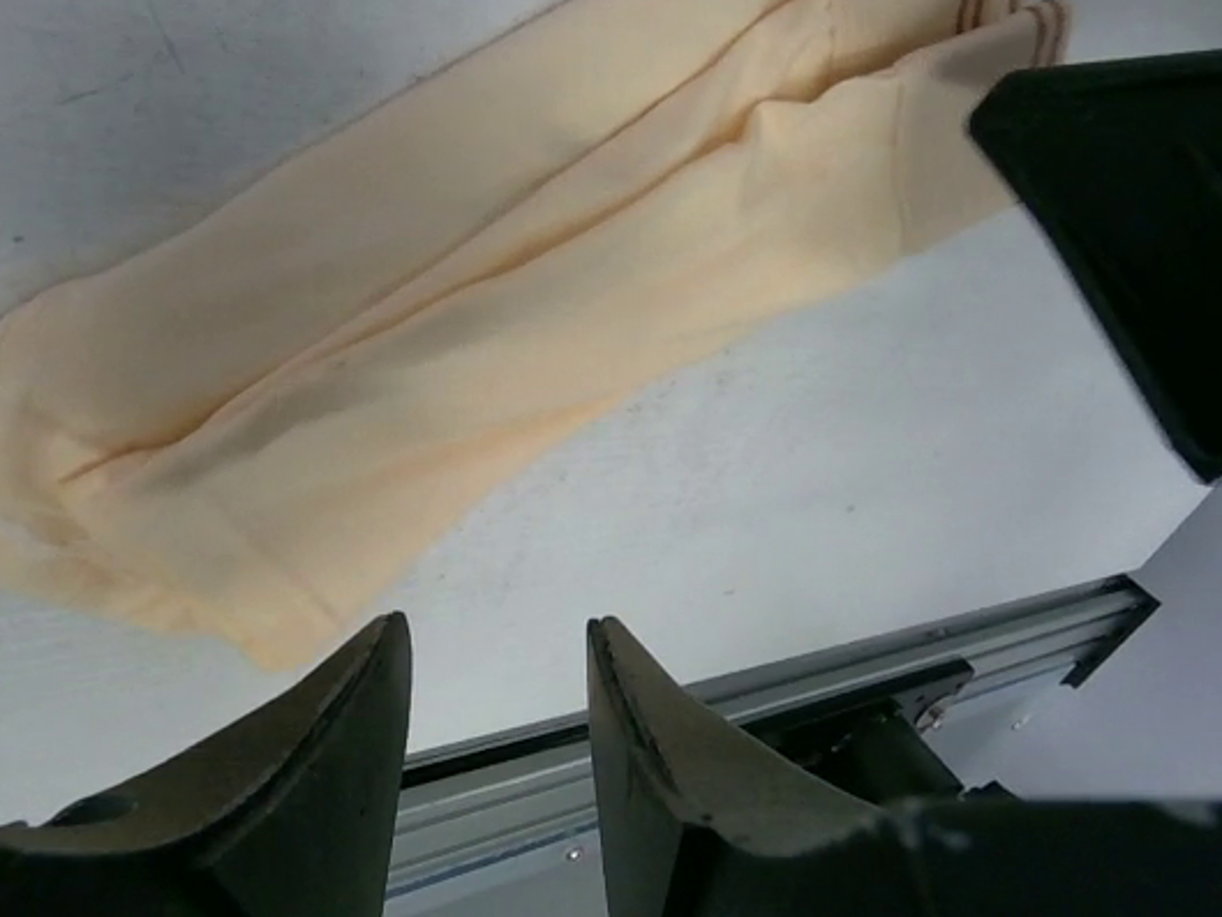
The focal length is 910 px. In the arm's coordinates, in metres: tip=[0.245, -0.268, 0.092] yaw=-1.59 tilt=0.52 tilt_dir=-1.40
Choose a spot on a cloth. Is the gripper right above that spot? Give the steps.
Cloth: at (220, 433)
Going straight down, the gripper lands at: (358, 412)
Error right in the image ~ -0.028 m
Error up in the image ~ 0.005 m, after correcting for the viewing angle (in raw pixels, the point is below the landing spot)
Image right, in the arm's axes = (cos(yaw), sin(yaw)) = (cos(-1.59), sin(-1.59)) = (-0.019, -1.000)
Image up, in the arm's axes = (-sin(yaw), cos(yaw)) = (1.000, -0.019)
Move = error right * image right + error up * image up = -0.028 * (-0.019, -1.000) + 0.005 * (1.000, -0.019) = (0.006, 0.028) m
New position = tip + move = (0.245, -0.268) + (0.006, 0.028) = (0.251, -0.240) m
Distance to move = sqrt(0.006**2 + 0.028**2) = 0.029 m
Lined up (within 0.02 m)? 0.029 >= 0.02, so no
